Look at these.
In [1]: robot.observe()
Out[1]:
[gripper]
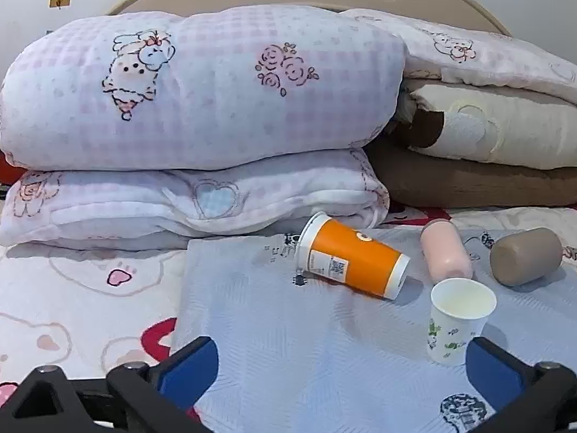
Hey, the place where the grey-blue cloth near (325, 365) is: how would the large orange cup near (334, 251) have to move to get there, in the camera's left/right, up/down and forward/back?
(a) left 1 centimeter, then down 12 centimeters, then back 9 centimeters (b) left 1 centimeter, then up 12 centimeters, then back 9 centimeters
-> (a) left 1 centimeter, then down 12 centimeters, then back 9 centimeters
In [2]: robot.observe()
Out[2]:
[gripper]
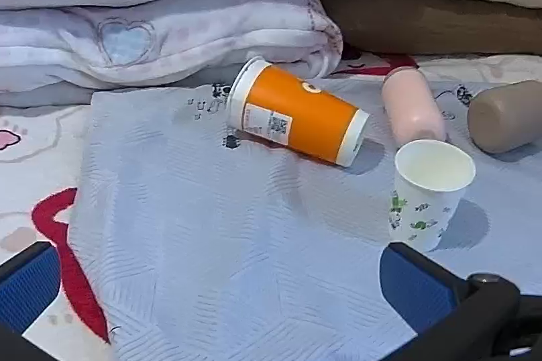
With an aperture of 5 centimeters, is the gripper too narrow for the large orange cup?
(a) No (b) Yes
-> (b) Yes
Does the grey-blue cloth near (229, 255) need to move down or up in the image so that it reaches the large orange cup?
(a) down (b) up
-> (b) up
